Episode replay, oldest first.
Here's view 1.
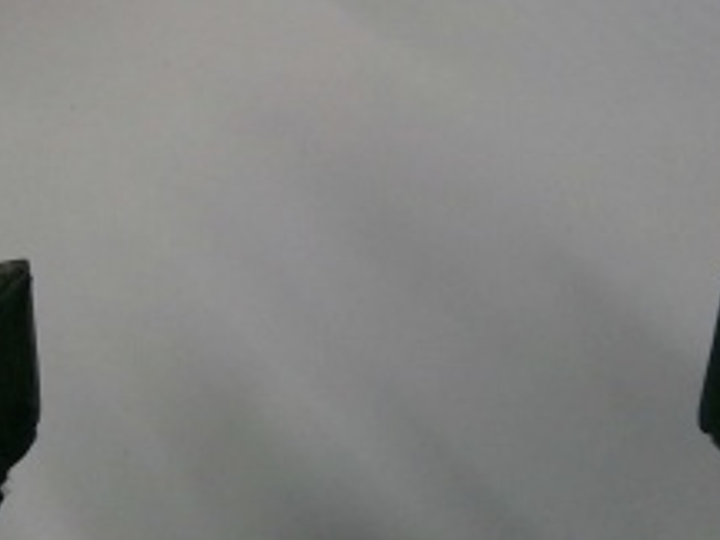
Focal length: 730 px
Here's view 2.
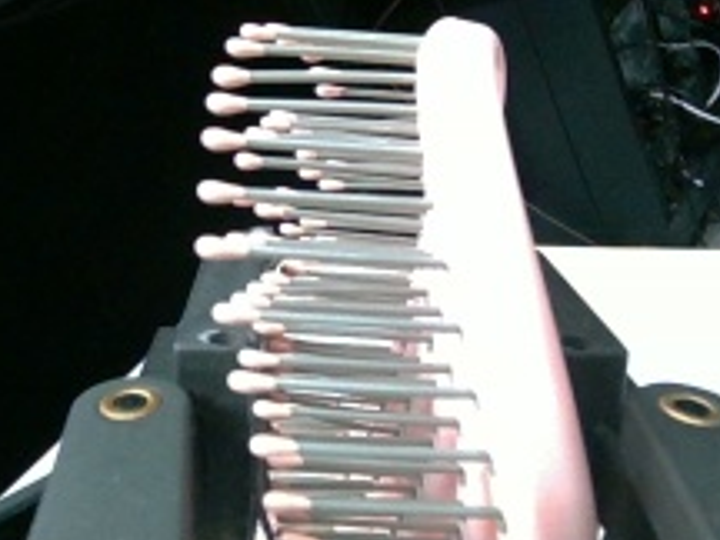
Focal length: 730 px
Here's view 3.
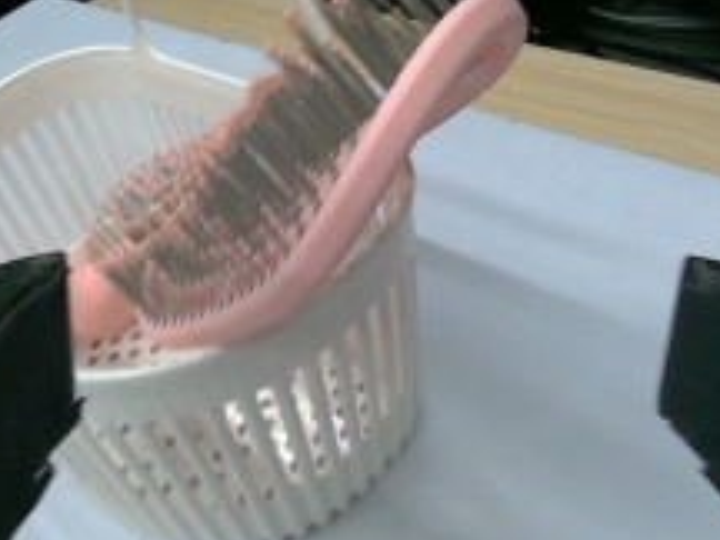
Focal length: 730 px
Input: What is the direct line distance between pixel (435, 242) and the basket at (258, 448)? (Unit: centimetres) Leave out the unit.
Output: 14.4
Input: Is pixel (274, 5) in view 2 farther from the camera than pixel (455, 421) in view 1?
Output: Yes.
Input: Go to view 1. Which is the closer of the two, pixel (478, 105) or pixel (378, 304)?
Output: pixel (378, 304)
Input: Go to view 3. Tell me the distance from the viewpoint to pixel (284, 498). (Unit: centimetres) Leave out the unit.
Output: 20.1
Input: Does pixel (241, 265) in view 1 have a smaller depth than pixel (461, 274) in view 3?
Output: Yes.
